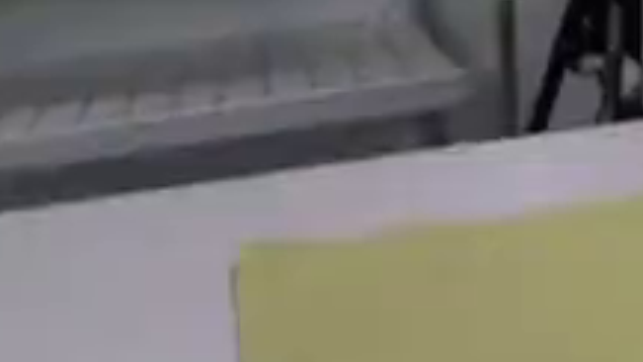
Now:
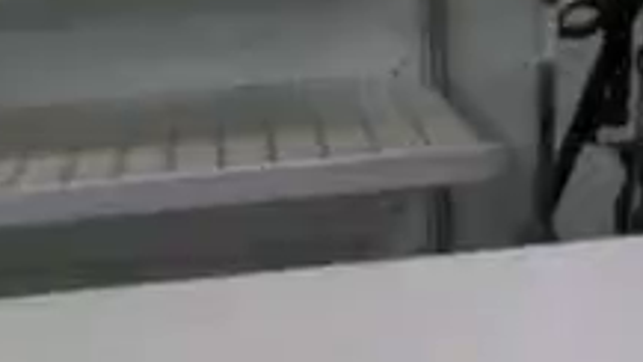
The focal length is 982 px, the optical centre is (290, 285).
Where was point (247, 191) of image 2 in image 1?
[244, 126]
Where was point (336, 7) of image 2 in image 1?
out of view
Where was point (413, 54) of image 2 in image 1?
out of view
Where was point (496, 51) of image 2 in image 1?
out of view
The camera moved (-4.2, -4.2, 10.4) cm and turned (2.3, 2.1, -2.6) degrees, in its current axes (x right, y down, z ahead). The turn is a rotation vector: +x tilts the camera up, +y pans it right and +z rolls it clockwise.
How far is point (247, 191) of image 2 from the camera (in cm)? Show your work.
Same point in image 1: (244, 126)
Lens distortion: small
With the camera's turn undone = (244, 126) rotated by (-2.3, -2.1, 2.6) degrees = (215, 163)
Parallax in x = 215 − 247 = -32 px
Pixels from centre = 215 − 290 = -75 px
Depth = (focal length × move right − pixels from centre × move ahead) / parallax = (982 × (-4.2) − (-75) × 10.4) / (-32) = (-4124.4 − (-780)) / (-32) = -3344.4 / (-32) = 104.5 cm
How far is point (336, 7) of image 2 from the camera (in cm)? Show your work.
Same point in image 1: out of view, so can't triangulate
Estimated depth ≈ 137.6 cm
